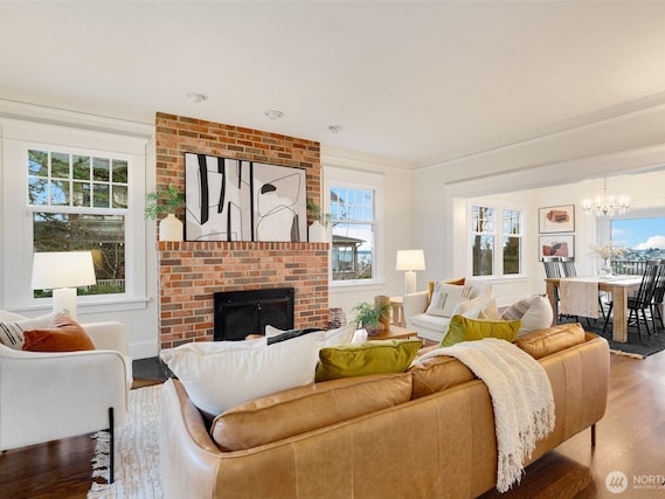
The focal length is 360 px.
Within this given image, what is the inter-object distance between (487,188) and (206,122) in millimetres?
3561

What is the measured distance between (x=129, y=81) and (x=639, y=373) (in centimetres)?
526

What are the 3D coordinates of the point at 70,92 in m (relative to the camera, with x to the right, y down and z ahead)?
(-2.33, -1.40, 3.27)

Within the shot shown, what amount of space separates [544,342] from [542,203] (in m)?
6.67

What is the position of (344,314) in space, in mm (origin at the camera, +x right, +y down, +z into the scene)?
(160, 876, 4846)

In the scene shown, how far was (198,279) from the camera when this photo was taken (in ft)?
12.6

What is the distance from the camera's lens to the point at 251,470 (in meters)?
0.93

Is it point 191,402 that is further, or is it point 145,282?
point 145,282

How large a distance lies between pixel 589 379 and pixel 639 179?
5.96 meters

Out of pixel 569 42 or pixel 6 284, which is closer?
pixel 569 42

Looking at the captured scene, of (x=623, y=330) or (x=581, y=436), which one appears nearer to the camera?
(x=581, y=436)

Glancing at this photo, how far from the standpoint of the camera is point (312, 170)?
468 cm

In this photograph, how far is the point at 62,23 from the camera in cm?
228

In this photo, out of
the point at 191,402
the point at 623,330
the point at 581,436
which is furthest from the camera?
the point at 623,330

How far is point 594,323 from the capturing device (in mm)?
5539

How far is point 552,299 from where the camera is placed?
5.21m

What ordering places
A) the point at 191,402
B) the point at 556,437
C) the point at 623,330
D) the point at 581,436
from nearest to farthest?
the point at 191,402
the point at 556,437
the point at 581,436
the point at 623,330

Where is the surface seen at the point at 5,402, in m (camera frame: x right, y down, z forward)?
(-1.56, 0.73, 1.75)

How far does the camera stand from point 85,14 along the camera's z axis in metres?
2.19

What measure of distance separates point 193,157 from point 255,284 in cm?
154

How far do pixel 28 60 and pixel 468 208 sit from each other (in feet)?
18.5

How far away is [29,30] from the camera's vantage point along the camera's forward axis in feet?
7.73

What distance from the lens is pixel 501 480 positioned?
1506 mm
